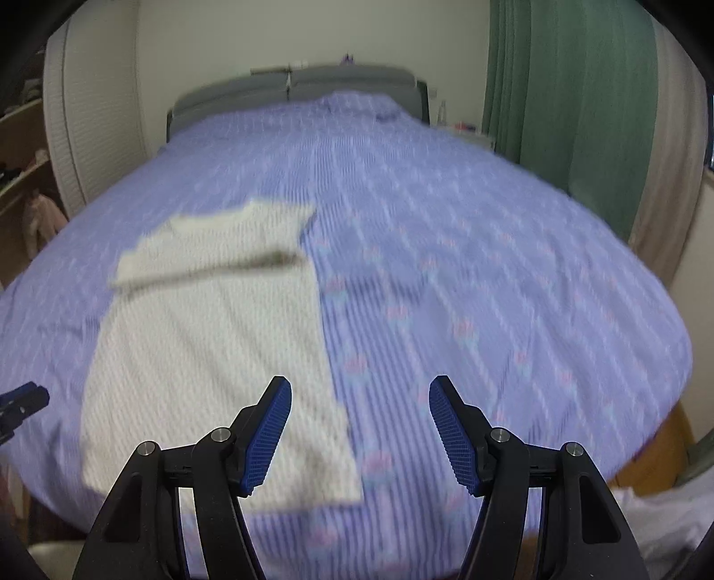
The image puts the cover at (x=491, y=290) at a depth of 28.1 centimeters.
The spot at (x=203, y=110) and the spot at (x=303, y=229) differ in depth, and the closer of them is the spot at (x=303, y=229).
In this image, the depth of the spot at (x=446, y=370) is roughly 22.2 centimeters.
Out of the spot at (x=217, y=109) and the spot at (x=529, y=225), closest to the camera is the spot at (x=529, y=225).
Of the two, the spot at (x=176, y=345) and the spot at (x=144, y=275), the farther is the spot at (x=144, y=275).
